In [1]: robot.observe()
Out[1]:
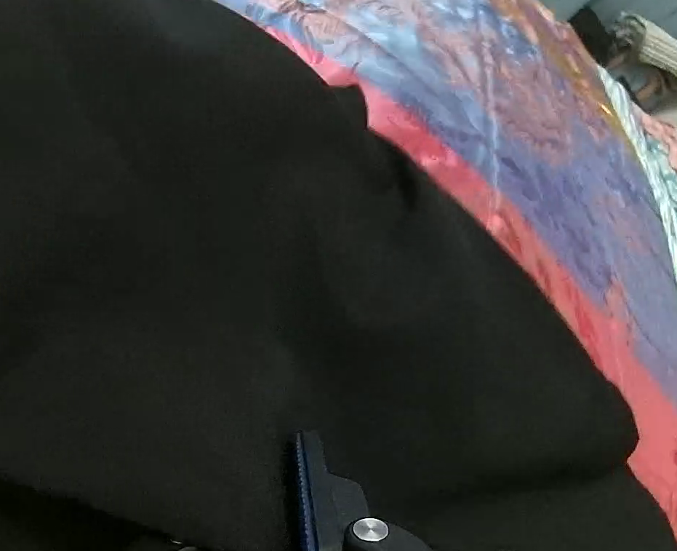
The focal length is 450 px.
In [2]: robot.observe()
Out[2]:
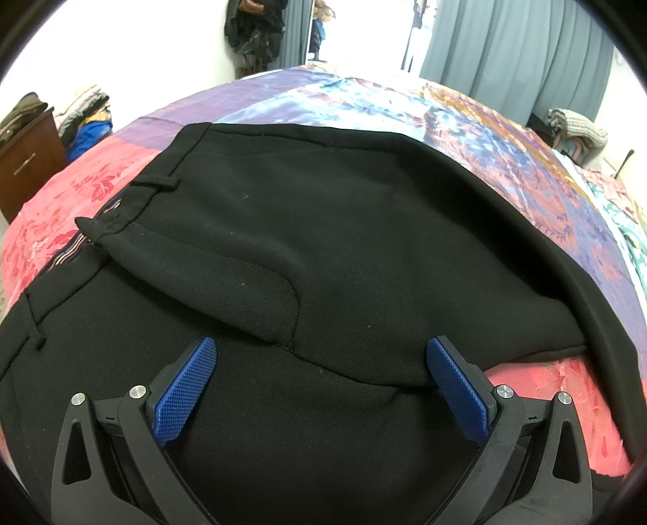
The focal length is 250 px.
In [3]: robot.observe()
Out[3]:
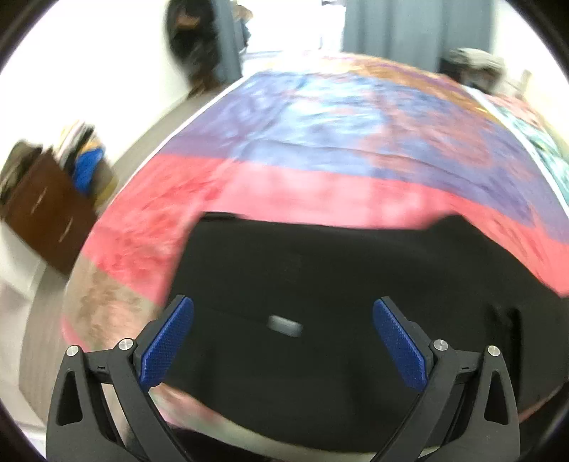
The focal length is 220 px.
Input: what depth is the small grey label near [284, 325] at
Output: 171 millimeters
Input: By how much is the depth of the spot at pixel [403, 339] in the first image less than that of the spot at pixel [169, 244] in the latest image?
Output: 92 millimeters
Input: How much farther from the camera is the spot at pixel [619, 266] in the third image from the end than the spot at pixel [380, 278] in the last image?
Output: 304 millimeters
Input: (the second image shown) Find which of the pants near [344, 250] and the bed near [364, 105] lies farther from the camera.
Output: the bed
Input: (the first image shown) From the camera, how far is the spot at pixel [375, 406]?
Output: 137 millimeters
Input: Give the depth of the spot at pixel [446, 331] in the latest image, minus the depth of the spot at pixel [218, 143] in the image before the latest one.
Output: -47 millimeters
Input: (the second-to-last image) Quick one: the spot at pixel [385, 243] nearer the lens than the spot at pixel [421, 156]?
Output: yes
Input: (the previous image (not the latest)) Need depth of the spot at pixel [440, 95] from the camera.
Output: 712 millimeters
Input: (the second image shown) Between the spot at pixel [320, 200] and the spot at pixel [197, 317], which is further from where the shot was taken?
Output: the spot at pixel [320, 200]
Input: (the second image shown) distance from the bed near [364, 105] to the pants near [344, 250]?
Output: 374 millimeters
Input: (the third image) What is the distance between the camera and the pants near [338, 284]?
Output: 186 millimeters
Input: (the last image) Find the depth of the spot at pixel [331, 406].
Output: 131 millimeters
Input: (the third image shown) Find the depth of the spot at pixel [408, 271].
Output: 189 millimeters
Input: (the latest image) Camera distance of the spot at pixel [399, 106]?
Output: 475 millimeters
